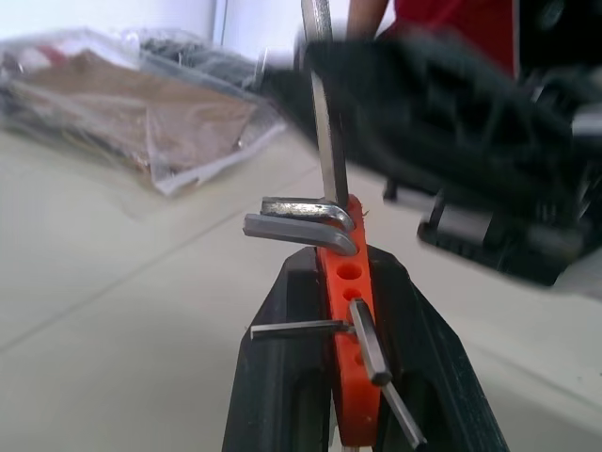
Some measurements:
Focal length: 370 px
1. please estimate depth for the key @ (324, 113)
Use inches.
about 2.6 inches
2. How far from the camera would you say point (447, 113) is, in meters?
about 0.070 meters
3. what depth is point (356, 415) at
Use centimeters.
about 6.1 centimeters
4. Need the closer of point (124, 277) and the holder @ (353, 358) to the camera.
the holder @ (353, 358)
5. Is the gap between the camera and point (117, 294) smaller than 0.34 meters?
yes
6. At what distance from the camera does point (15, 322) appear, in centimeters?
about 17.6 centimeters
